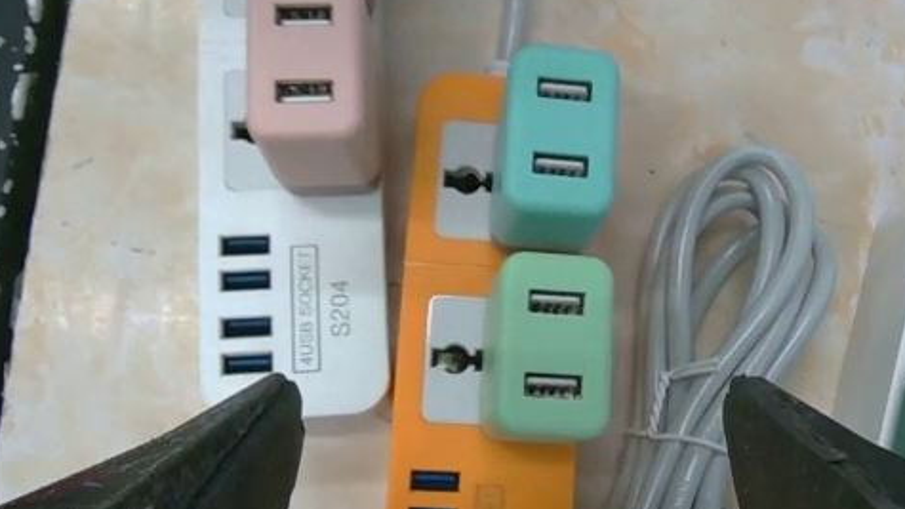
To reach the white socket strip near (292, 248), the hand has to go left.
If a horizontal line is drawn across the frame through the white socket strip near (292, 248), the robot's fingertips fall below it.
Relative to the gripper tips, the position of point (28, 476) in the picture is lower.
